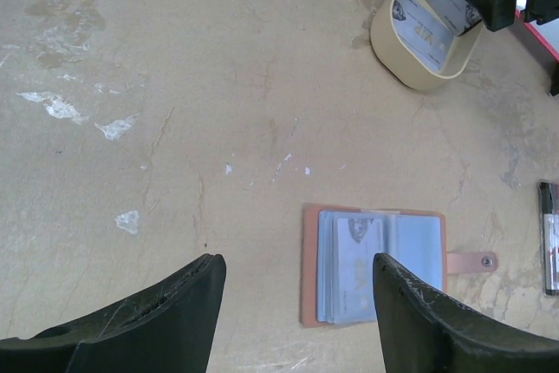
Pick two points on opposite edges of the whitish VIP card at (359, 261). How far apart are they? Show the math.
Actual size ≈ 9.5 cm
Edge pixels: (358, 321), (360, 214)
Apparent size = √((360 - 358)² + (321 - 214)²) = 107 px
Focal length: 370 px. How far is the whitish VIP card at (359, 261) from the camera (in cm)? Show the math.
Depth = focal length · actual size / apparent size = 370 · 9.5 / 107 = 32.9 cm
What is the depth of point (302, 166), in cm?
33.5
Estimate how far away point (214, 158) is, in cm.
30.2
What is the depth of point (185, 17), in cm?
30.6
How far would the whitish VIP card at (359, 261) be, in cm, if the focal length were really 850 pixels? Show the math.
Depth = focal length · actual size / apparent size = 850 · 9.5 / 107 = 75.5 cm
